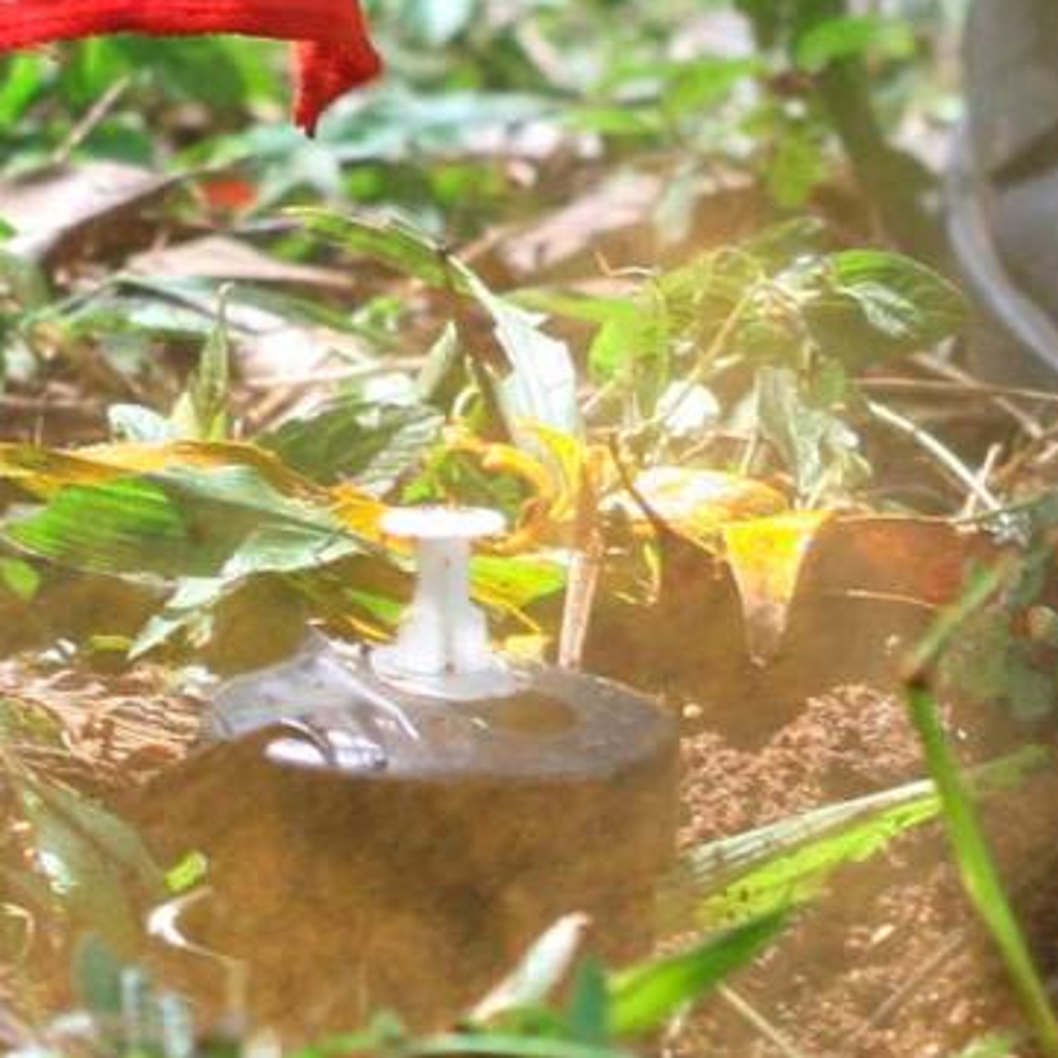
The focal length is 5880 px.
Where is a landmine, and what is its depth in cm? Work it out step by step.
Pixel: (417, 804)
Opposite edges: (200, 915), (660, 707)
Size in pixels = √((660 - 200)² + (915 - 707)²) = 505 px
True size ≈ 8.2 cm
Distance from the camera = focal length · true size / size in pixels = 5880 · 8.2 / 505 = 95.5 cm
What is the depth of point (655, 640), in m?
1.06
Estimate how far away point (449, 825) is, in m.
0.94
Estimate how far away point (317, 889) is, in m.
0.95
